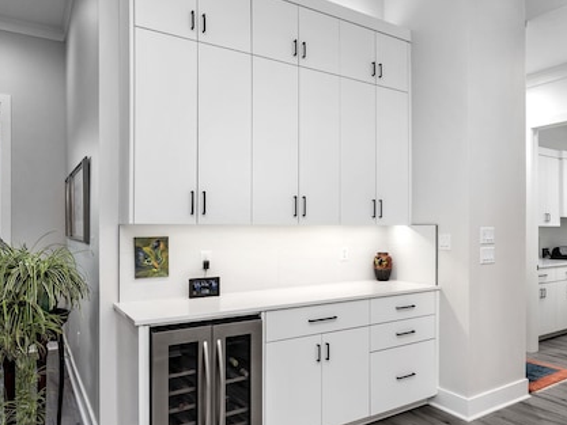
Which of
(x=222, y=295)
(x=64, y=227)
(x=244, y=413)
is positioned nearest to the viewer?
(x=244, y=413)

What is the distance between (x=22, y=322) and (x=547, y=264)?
16.7ft

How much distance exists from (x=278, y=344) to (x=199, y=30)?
1774 millimetres

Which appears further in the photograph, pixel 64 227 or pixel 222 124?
pixel 64 227

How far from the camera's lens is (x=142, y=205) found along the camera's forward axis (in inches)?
98.1

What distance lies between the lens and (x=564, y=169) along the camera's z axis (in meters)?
5.53

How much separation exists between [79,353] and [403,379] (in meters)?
2.39

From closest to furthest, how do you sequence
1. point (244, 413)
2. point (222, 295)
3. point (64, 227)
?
point (244, 413) → point (222, 295) → point (64, 227)

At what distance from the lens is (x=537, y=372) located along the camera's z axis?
150 inches

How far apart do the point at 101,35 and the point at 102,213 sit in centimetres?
99

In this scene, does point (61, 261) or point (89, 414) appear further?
point (89, 414)

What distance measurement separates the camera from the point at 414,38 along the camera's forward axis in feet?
11.3

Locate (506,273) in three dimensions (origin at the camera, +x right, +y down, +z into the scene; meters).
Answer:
(1.62, 0.44, 3.21)

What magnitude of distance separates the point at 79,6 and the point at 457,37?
110 inches

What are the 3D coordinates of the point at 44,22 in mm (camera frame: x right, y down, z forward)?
(-2362, -1891, 5005)

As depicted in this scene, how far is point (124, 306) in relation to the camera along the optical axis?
8.49 feet

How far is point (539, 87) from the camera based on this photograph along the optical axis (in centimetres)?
469

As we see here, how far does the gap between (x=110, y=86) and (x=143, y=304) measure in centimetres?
123

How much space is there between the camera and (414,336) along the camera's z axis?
3054 mm

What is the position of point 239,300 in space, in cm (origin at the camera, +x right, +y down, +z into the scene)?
(-24, 51, 270)

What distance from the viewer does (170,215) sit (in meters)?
2.54

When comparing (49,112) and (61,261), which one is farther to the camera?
(49,112)

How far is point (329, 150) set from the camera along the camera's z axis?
3095 mm
